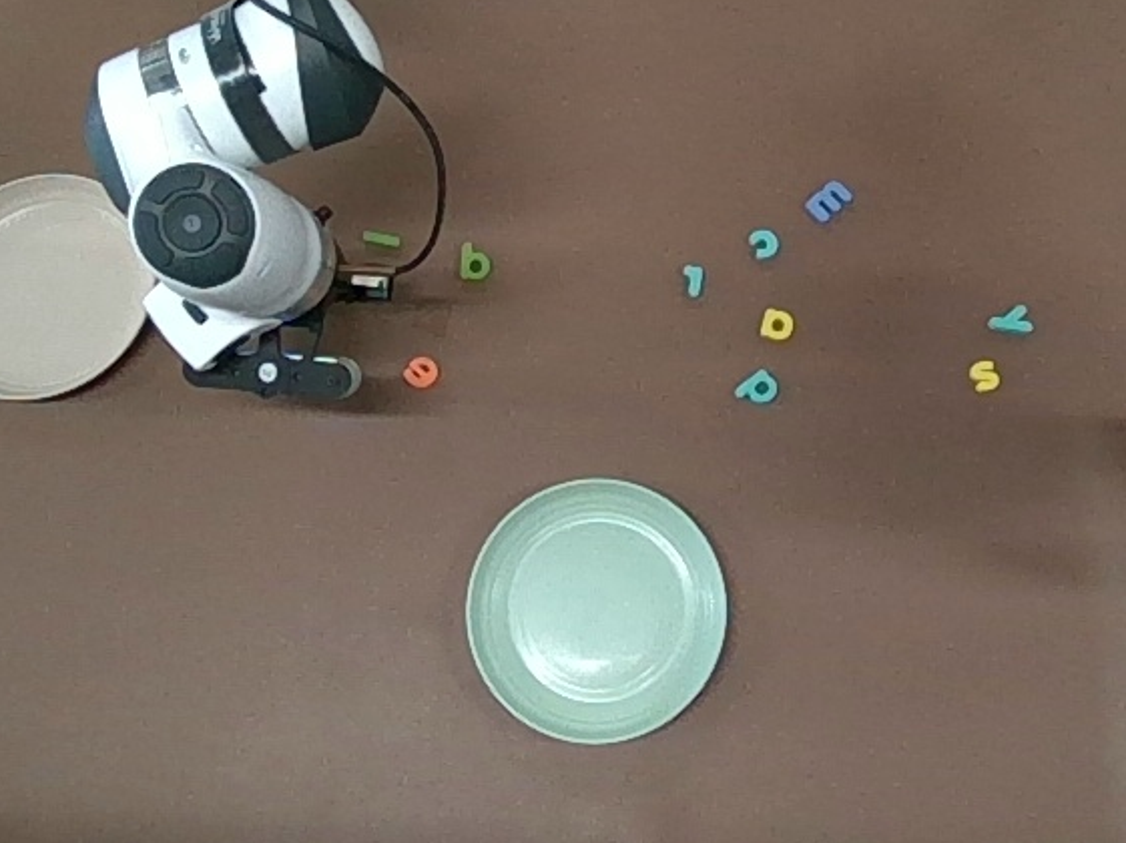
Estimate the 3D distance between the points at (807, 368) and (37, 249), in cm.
66.6
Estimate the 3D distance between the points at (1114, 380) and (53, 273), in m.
0.898
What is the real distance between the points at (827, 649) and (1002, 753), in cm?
15.0
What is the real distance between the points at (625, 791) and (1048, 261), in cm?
56.0
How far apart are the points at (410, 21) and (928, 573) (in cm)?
66.6
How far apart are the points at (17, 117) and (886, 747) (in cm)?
91.2
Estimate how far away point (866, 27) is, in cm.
119.7
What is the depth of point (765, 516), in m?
1.056
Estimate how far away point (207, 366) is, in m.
0.910
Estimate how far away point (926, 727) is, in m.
1.003
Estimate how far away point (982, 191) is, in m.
1.144
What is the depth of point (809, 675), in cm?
101.6
